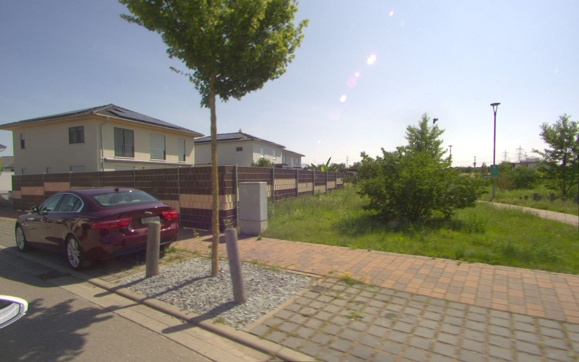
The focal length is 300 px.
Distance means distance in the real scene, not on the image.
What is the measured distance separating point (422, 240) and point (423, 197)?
1.68 meters

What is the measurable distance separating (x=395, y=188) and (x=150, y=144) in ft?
74.2

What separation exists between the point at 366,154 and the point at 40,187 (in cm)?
1594

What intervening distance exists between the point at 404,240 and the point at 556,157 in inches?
690

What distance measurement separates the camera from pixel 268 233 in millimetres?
7863

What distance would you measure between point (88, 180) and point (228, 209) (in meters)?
8.04

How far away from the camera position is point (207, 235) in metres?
7.94

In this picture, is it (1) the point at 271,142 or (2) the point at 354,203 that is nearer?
(2) the point at 354,203

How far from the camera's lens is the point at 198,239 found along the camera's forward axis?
7.47m

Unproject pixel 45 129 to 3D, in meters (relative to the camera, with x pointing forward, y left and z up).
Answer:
(22.94, 18.93, 4.23)

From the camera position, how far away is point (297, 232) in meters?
7.93

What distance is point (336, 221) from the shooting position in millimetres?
9080

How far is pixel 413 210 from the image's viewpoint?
27.3 ft

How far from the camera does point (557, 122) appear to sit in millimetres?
18017

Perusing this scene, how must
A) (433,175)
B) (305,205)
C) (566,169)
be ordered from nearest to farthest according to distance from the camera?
(433,175), (305,205), (566,169)

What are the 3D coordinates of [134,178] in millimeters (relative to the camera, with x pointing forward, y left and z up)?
(10831, 5706, 284)

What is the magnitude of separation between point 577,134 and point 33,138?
3811 centimetres

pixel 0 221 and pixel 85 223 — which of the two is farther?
pixel 0 221

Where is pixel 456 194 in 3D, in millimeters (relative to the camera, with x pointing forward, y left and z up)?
(8215, -4625, -199)

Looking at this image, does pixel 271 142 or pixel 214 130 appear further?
pixel 271 142

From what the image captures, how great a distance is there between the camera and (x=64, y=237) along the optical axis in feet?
17.7

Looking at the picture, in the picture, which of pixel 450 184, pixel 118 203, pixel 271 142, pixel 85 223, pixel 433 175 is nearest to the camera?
pixel 85 223

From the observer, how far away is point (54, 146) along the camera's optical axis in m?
22.6
